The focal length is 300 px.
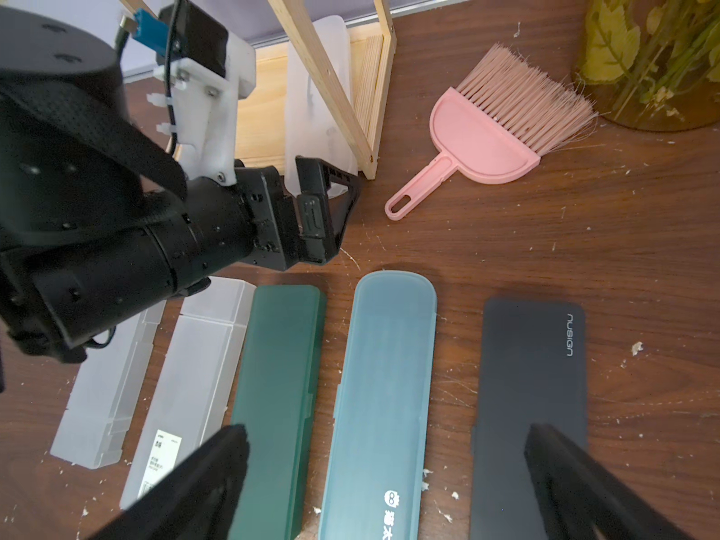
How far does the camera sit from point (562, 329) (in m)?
0.211

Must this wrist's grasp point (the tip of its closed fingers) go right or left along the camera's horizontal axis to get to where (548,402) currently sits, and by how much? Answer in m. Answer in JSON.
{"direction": "right", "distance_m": 0.125}

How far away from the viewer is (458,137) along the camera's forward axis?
0.999 ft

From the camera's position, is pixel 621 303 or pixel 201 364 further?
pixel 201 364

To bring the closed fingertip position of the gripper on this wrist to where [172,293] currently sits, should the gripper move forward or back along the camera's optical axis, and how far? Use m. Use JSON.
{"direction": "forward", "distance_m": 0.091}

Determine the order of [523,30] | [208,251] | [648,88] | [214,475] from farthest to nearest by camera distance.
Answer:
[523,30], [648,88], [208,251], [214,475]

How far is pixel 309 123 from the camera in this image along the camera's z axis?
1.091ft

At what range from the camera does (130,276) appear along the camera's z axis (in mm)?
160

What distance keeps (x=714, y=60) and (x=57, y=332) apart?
0.439m

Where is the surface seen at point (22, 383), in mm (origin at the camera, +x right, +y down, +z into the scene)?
(-460, 145, 432)

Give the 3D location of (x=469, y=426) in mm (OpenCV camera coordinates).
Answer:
(86, 114, 233)

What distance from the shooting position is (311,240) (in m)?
0.220

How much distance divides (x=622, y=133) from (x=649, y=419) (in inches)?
8.62

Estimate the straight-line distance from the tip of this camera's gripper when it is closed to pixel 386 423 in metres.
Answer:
0.160

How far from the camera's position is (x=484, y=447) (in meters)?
0.207

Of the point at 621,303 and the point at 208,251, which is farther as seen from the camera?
the point at 621,303

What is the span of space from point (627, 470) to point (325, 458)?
22.1 centimetres

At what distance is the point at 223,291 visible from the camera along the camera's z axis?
0.331 m

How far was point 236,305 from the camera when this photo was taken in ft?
1.056

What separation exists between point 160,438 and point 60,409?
0.202 metres

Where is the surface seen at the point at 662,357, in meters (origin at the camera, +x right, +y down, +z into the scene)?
(0.214, 0.058, 0.205)

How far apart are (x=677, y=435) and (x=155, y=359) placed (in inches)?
19.04

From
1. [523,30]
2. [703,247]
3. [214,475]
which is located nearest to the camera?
[214,475]

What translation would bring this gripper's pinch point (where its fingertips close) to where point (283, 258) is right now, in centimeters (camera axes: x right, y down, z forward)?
(-5.7, -5.8, 11.9)

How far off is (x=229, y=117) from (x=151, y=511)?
202 millimetres

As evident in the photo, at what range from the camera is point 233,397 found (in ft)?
1.028

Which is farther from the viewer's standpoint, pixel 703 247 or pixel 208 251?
pixel 703 247
